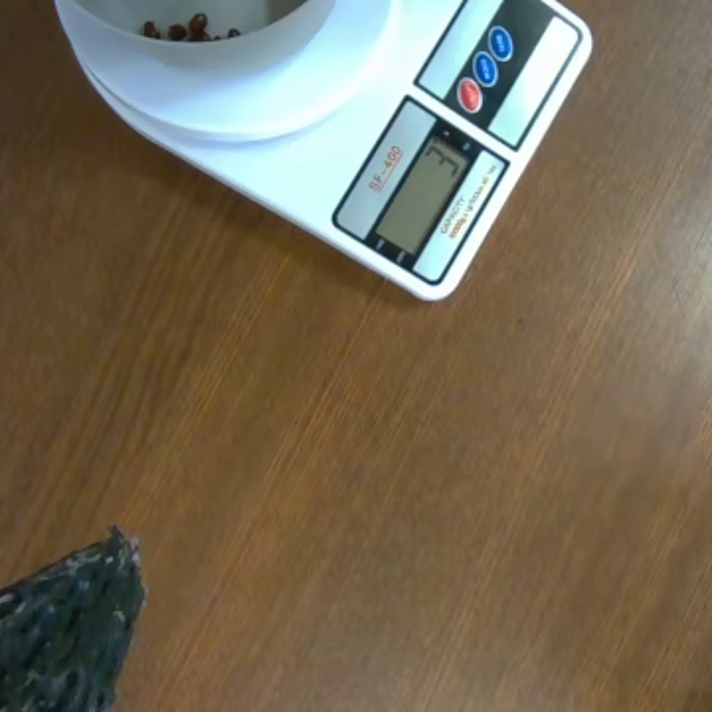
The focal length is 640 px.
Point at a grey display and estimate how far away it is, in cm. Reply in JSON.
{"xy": [438, 171], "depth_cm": 28.7}
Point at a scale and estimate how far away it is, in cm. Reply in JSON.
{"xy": [372, 117], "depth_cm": 28.2}
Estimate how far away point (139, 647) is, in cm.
28.1
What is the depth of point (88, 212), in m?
0.292
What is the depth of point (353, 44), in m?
0.270
